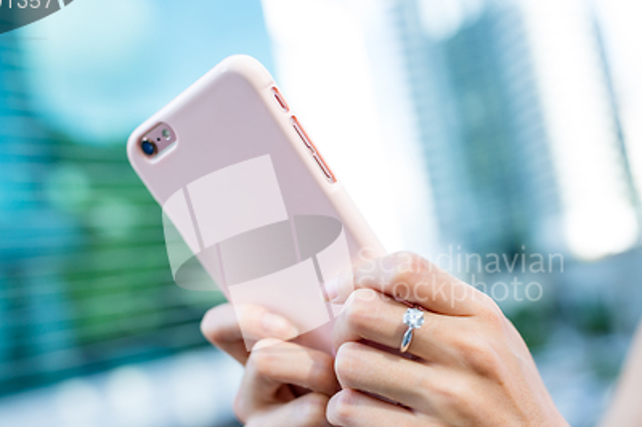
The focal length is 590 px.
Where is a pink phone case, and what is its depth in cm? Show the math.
Position in the image: (252, 195)
Edges: (188, 89), (329, 345)
Size in the image = √((329 - 188)² + (345 - 89)²) = 292 px
True size ≈ 12.4 cm
Distance from the camera = focal length · true size / size in the image = 590 · 12.4 / 292 = 25.1 cm
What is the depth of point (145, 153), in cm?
25.9
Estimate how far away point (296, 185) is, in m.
0.24
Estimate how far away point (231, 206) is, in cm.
25.9
